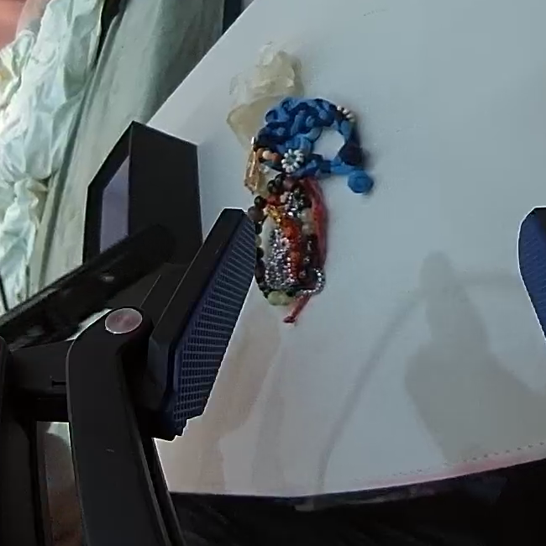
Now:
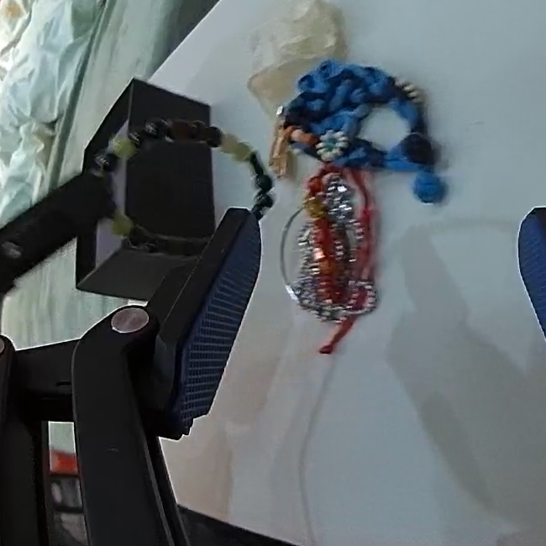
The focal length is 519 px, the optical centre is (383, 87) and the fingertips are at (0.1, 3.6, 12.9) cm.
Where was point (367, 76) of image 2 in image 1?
[316, 106]
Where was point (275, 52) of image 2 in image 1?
[248, 92]
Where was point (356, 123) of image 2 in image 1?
[310, 143]
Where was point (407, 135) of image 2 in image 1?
[344, 145]
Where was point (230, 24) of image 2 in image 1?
[212, 79]
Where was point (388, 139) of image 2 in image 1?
[332, 151]
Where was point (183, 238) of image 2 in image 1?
[174, 256]
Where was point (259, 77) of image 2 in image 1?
[236, 113]
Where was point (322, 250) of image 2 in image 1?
[284, 241]
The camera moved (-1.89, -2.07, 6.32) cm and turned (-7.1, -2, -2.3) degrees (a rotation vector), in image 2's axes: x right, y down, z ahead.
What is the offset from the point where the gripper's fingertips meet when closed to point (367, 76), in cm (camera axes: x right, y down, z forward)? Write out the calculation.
In image 1: (316, 106)
Lens distortion: small
Without the rotation = (316, 106) rotated by (7.1, 2, 2.3) degrees = (335, 39)
Disparity in y = 39 - 76 = -37 px
Pixels from centre = 39 - 87 = -48 px
Depth = (focal length * move down - pixels from centre * move ahead) / disparity = (519 * (-2.07) - (-48) * 6.32) / (-37) = (-1074.33 - (-303.36)) / (-37) = -770.97 / (-37) = 20.8 cm
Right of the camera = (x - centre x) * depth / focal length = (367 - 383) * 20.8 / 519 = -0.6 cm
Down from the camera = (y - centre y) * depth / focal length = (76 - 87) * 20.8 / 519 = -0.4 cm
Offset = (right, down, depth) - fingertips = (-0.6, -0.4, 20.8) - (0.1, 3.6, 12.9) = (-0.7, -4.0, 7.9) cm
Is that point where the fingertips would close? no
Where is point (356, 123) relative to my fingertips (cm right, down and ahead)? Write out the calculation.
In image 1: (310, 143)
Lens distortion: small
Without the rotation = (310, 143) rotated by (7.1, 2, 2.3) degrees = (328, 76)
Disparity in y = 76 - 123 = -47 px
Pixels from centre = 76 - 87 = -11 px
Depth = (focal length * move down - pixels from centre * move ahead) / disparity = (519 * (-2.07) - (-11) * 6.32) / (-47) = (-1074.33 - (-69.52)) / (-47) = -1004.81 / (-47) = 21.4 cm
Right of the camera = (x - centre x) * depth / focal length = (356 - 383) * 21.4 / 519 = -1.1 cm
Down from the camera = (y - centre y) * depth / focal length = (123 - 87) * 21.4 / 519 = 1.5 cm
Offset = (right, down, depth) - fingertips = (-1.1, 1.5, 21.4) - (0.1, 3.6, 12.9) = (-1.2, -2.1, 8.5) cm
Is that point where the fingertips would close? no
